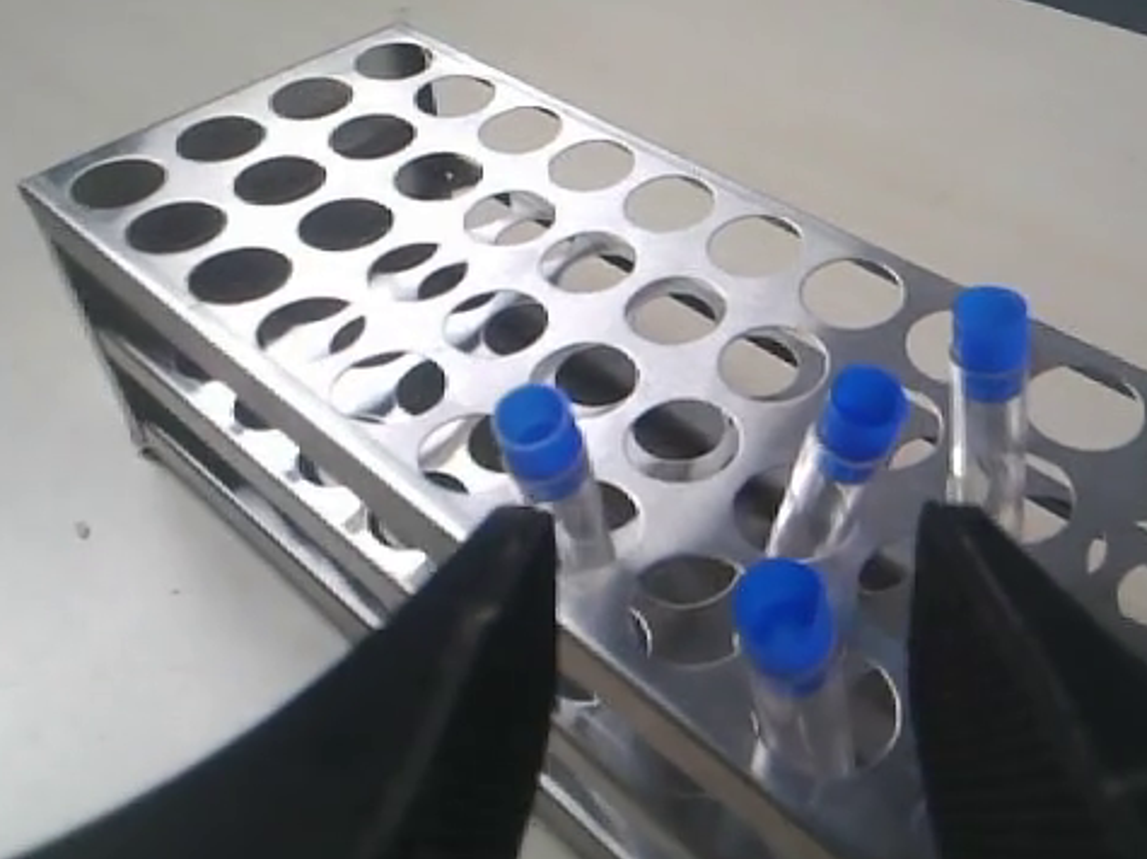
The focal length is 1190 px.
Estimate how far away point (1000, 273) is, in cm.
39.0
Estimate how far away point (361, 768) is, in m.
0.071
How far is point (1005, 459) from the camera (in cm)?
19.0
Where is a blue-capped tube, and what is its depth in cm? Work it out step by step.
Location: (991, 319)
Edge pixels: (949, 411), (1024, 412)
Apparent span = √((1024 - 949)² + (412 - 411)²) = 75 px
Actual span ≈ 1.1 cm
Depth = focal length · actual span / apparent span = 1190 · 1.1 / 75 = 17.5 cm
